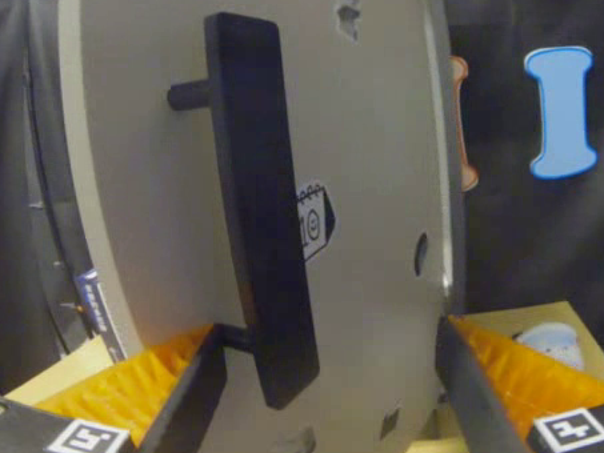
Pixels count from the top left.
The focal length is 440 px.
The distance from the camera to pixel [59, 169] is 99.4 cm.
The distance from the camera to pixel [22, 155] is 95.7 cm.
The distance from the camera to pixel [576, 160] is 78.9 cm.
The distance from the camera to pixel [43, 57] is 91.2 cm.
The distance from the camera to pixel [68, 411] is 9.5 cm.
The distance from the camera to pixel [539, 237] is 87.9 cm.
